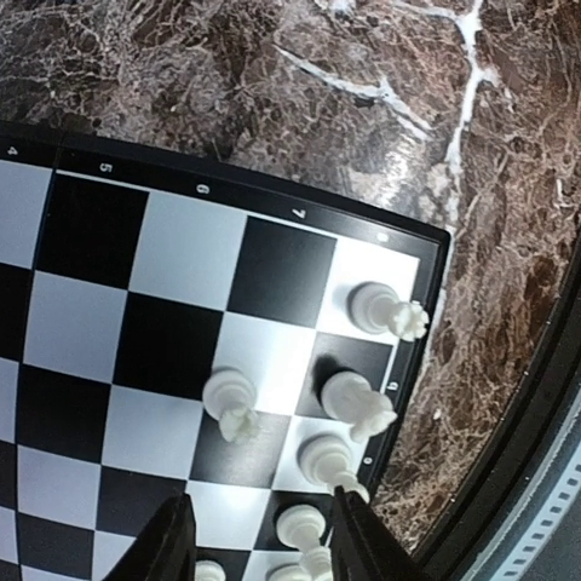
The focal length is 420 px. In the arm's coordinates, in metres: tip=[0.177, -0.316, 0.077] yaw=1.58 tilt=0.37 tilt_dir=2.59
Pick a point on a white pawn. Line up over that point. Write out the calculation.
White pawn: pixel (351, 402)
Where the gripper would land: (235, 434)
Gap right in the image ~ 0.035 m
Gap up in the image ~ 0.014 m
Image right, in the arm's axes = (cos(yaw), sin(yaw)) = (cos(1.58), sin(1.58)) = (-0.009, 1.000)
Image up, in the arm's axes = (-sin(yaw), cos(yaw)) = (-1.000, -0.009)
Move = gap right * image right + gap up * image up = 0.035 * (-0.009, 1.000) + 0.014 * (-1.000, -0.009) = (-0.014, 0.035) m
Goal = tip + move = (0.177, -0.316) + (-0.014, 0.035) = (0.163, -0.281) m
Length of the move = sqrt((-0.014)**2 + 0.035**2) = 0.038 m
Lined up to begin with (within 0.02 m)? 0.038 >= 0.02, so no
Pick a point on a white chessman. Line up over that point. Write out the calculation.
White chessman: pixel (230, 393)
Where the gripper would land: (235, 434)
Gap right in the image ~ -0.002 m
Gap up in the image ~ 0.017 m
Image right, in the arm's axes = (cos(yaw), sin(yaw)) = (cos(1.58), sin(1.58)) = (-0.009, 1.000)
Image up, in the arm's axes = (-sin(yaw), cos(yaw)) = (-1.000, -0.009)
Move = gap right * image right + gap up * image up = -0.002 * (-0.009, 1.000) + 0.017 * (-1.000, -0.009) = (-0.017, -0.002) m
Goal = tip + move = (0.177, -0.316) + (-0.017, -0.002) = (0.160, -0.318) m
Length of the move = sqrt((-0.017)**2 + (-0.002)**2) = 0.017 m
Lined up to begin with (within 0.02 m)? 0.017 < 0.02, so yes
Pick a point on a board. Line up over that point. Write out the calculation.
Board: pixel (72, 279)
Where the gripper would land: (235, 434)
Gap right in the image ~ -0.050 m
Gap up in the image ~ 0.055 m
Image right, in the arm's axes = (cos(yaw), sin(yaw)) = (cos(1.58), sin(1.58)) = (-0.009, 1.000)
Image up, in the arm's axes = (-sin(yaw), cos(yaw)) = (-1.000, -0.009)
Move = gap right * image right + gap up * image up = -0.050 * (-0.009, 1.000) + 0.055 * (-1.000, -0.009) = (-0.055, -0.050) m
Goal = tip + move = (0.177, -0.316) + (-0.055, -0.050) = (0.122, -0.366) m
Length of the move = sqrt((-0.055)**2 + (-0.050)**2) = 0.074 m
Lined up to begin with (within 0.02 m)? 0.074 >= 0.02, so no
